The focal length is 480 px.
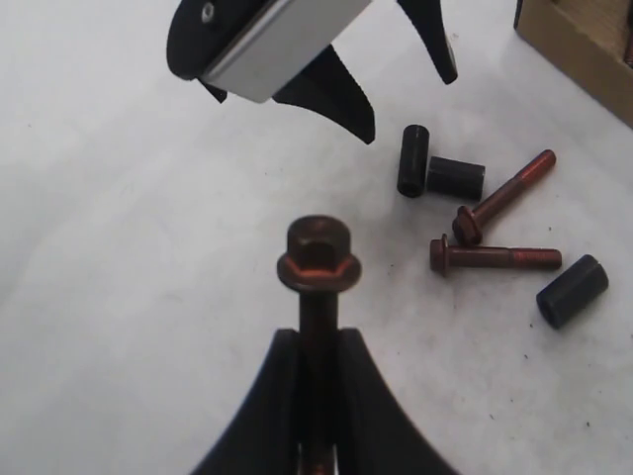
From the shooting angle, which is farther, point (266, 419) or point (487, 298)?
point (487, 298)

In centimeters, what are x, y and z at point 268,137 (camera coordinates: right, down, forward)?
(-3.2, -5.0, 31.0)

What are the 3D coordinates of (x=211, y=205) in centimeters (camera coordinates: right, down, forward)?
(-6.6, -0.7, 30.0)

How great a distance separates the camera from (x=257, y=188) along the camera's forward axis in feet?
0.979

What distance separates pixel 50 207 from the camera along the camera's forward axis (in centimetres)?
32.1

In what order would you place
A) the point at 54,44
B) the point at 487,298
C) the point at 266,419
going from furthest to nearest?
the point at 54,44
the point at 487,298
the point at 266,419

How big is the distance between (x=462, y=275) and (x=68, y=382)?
224mm

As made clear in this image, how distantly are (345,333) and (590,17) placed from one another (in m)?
0.282

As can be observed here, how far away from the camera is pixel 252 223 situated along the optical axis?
291 mm

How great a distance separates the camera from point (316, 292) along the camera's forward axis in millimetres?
103

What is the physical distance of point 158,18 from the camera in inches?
14.54

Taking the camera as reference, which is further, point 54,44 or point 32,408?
point 54,44

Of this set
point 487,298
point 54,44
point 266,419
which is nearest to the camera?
point 266,419

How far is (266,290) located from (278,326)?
21mm

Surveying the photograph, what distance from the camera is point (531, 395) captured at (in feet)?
0.762

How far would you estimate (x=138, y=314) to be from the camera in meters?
0.283

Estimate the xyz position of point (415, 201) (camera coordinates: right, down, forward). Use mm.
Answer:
(55, -9, 280)

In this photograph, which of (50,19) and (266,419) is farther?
(50,19)

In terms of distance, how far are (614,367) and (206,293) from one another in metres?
0.210

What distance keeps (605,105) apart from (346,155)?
149mm

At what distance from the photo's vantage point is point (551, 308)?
0.236 m

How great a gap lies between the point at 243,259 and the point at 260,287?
0.066ft

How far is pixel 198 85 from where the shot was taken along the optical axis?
0.336m
